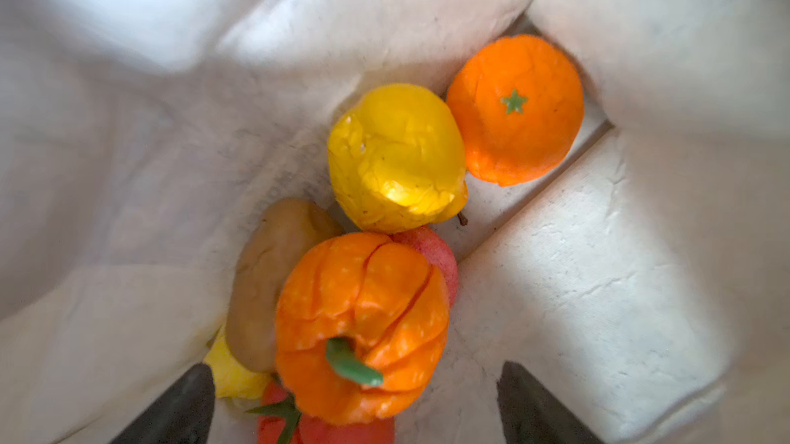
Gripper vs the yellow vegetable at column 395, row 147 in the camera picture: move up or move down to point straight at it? up
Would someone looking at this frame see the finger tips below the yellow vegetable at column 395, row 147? yes
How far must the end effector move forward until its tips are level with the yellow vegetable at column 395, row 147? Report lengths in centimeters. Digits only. 7.0
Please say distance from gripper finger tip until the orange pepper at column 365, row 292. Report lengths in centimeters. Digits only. 3.1
